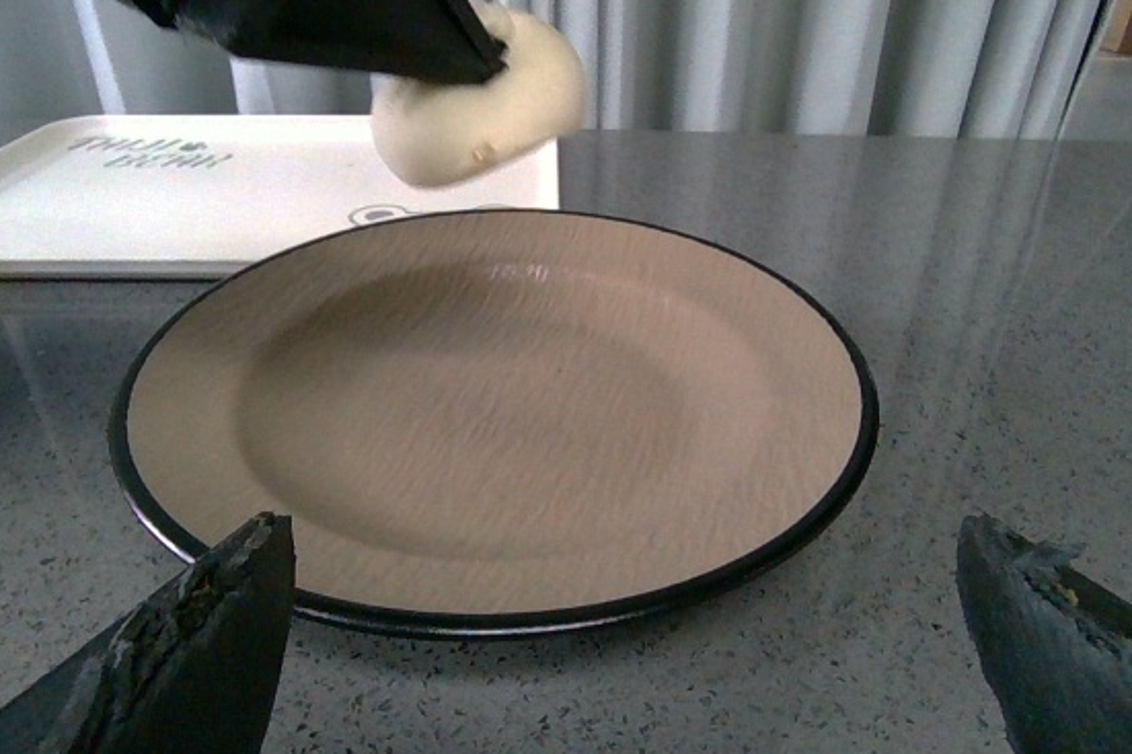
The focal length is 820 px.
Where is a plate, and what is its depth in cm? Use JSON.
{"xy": [502, 409], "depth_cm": 28.4}
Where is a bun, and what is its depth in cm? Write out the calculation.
Pixel: (489, 97)
Opposite edges: (373, 139), (573, 46)
Apparent span = sqrt((573 - 373)**2 + (139 - 46)**2) = 221 px
True span ~ 7.0 cm
Depth = focal length * true span / apparent span = 820 * 7.0 / 221 = 26.0 cm
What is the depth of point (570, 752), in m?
0.187
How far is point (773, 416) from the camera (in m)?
0.240
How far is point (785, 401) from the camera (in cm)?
24.3
